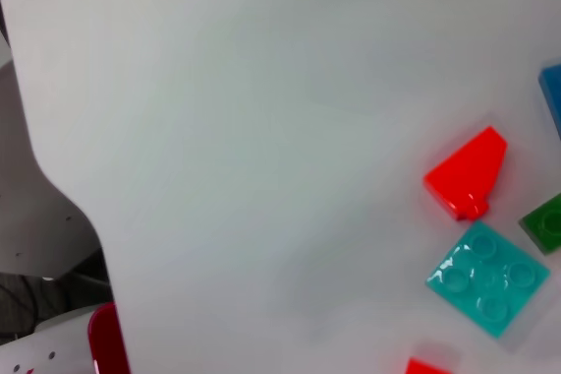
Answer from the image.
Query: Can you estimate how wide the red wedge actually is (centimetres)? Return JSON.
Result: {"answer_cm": 1.9}
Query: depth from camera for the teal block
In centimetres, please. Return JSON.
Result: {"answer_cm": 21.2}
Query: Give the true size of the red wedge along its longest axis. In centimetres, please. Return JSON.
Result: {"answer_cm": 2.9}
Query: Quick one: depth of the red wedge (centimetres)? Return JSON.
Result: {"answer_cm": 21.8}
